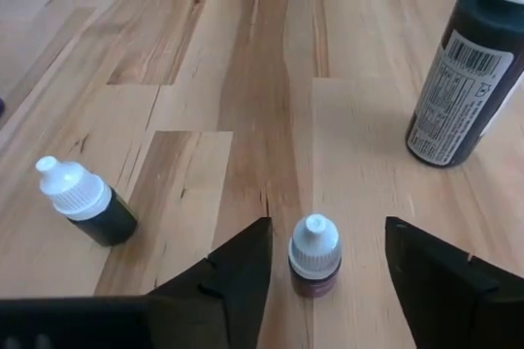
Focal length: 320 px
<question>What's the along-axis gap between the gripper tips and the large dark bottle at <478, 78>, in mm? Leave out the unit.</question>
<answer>27</answer>
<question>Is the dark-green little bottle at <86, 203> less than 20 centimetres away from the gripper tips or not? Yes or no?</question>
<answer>yes</answer>
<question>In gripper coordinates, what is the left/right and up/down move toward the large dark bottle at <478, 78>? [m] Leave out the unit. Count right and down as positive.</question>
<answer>(+0.056, -0.049)</answer>
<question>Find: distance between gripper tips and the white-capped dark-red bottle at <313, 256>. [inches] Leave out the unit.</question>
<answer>0.8</answer>
